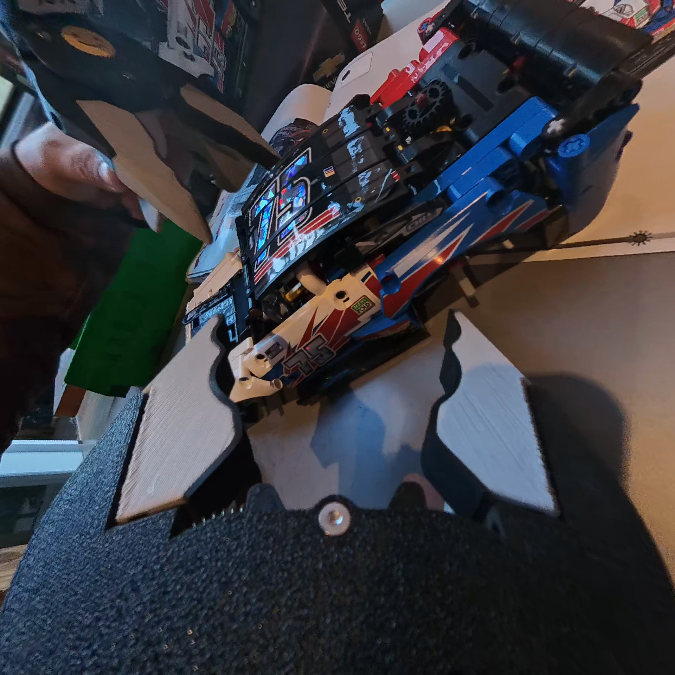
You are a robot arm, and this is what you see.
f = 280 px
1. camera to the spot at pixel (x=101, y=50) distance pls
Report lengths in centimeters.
The camera is 17.9 centimeters from the spot at pixel (x=101, y=50).
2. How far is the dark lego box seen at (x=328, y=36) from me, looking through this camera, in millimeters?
I'd say 249 millimeters.
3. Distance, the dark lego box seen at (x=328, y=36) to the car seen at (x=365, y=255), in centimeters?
~26.2 centimeters
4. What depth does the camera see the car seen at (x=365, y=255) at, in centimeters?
Roughly 12.4 centimeters from the viewpoint.
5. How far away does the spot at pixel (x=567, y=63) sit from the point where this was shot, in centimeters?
Approximately 9.0 centimeters.
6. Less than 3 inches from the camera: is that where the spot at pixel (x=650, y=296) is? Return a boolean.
false
